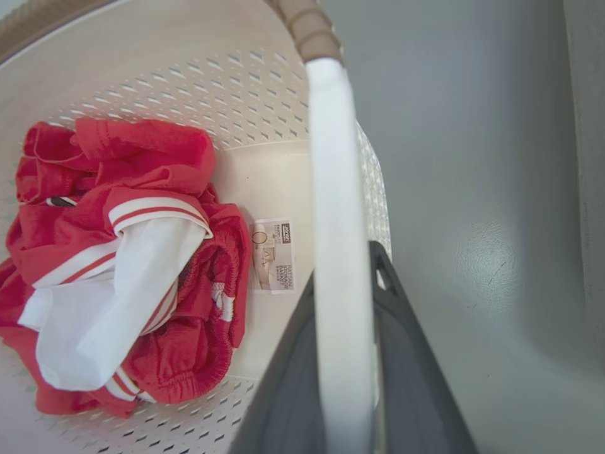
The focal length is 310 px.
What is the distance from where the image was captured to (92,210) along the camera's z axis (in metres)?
0.18

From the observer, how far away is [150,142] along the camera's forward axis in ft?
0.61

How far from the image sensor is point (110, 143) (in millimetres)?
186

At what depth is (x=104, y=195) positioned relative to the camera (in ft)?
0.59
